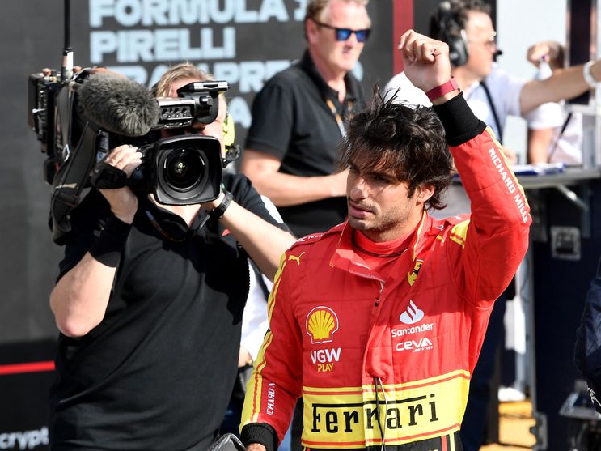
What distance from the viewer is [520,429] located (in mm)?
10156

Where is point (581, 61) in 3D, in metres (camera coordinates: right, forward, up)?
(1.27, 9.62, 0.74)

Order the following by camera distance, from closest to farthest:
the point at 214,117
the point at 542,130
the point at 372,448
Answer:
the point at 372,448 < the point at 214,117 < the point at 542,130

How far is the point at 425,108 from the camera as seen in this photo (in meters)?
4.98

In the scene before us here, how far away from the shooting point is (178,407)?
5713 millimetres

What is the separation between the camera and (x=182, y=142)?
5309mm

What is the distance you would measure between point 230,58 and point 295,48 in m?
0.41

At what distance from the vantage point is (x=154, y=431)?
5.67 meters

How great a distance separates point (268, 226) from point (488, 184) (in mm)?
1492

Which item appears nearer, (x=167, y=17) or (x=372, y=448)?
(x=372, y=448)

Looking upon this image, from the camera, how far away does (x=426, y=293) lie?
189 inches

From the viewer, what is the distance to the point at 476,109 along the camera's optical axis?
9.89 metres

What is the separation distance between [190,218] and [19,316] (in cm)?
346

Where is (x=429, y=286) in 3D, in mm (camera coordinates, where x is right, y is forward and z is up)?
(291, 4806, -137)

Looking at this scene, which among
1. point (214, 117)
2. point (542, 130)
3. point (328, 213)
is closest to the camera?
point (214, 117)

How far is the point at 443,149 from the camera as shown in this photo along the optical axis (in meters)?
4.94

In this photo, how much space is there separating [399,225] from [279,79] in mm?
4052

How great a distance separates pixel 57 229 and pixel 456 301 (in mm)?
1213

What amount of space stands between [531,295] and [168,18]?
7.21 ft

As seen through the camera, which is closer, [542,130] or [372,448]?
[372,448]

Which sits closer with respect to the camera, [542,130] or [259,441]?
[259,441]

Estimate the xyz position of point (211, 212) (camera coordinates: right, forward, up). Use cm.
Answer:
(-24, 567, 3)

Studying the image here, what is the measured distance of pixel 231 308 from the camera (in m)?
5.86
